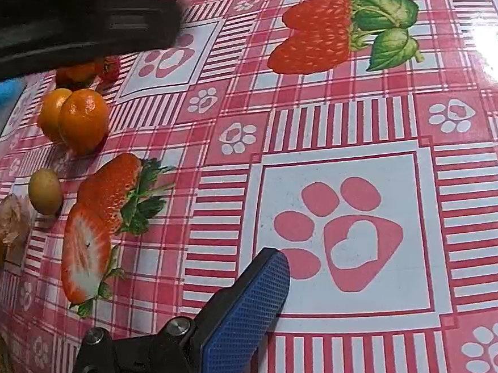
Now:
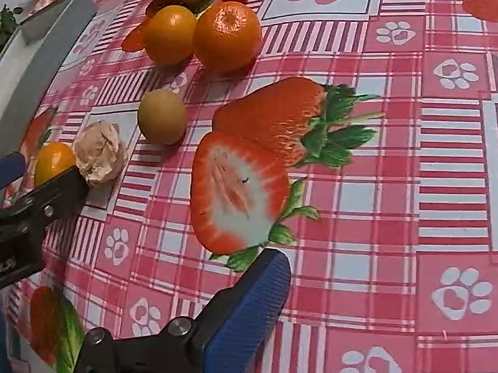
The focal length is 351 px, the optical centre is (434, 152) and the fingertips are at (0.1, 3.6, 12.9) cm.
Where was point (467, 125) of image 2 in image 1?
[233, 192]
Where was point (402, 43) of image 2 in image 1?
[204, 111]
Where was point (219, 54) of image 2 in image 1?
[75, 138]
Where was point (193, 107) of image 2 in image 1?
[68, 181]
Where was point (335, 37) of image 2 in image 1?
[159, 111]
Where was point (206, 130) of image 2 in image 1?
[73, 202]
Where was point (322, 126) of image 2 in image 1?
[135, 198]
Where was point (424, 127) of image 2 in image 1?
[199, 196]
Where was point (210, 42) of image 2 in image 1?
[68, 129]
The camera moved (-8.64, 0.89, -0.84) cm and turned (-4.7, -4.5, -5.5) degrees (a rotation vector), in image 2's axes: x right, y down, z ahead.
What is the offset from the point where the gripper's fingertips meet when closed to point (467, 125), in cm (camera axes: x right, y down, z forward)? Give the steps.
Same point in image 1: (233, 192)
Lens distortion: too large to triangulate
Depth by eye ≈ 14.2 cm
Right of the camera = (x − centre x) × depth ÷ focal length = (467 − 434) × 14.2 ÷ 351 = 1.3 cm
Down from the camera = (y − centre y) × depth ÷ focal length = (125 − 152) × 14.2 ÷ 351 = -1.1 cm
From the fingertips = (right, down, depth) − fingertips = (1.3, -1.1, 14.2) − (0.1, 3.6, 12.9) = (1.2, -4.7, 1.3) cm
Would the fingertips close on that exact spot? no
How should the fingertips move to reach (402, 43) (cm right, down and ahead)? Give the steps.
Same point in image 1: (204, 111)
Lens distortion: too large to triangulate
Depth by eye ≈ 16.5 cm
Right of the camera ≈ -1.5 cm
Down from the camera ≈ -5.3 cm
From the fingertips = (right, down, depth) − fingertips = (-1.5, -5.3, 16.5) − (0.1, 3.6, 12.9) = (-1.6, -8.9, 3.6) cm
Would the fingertips close on that exact spot? no
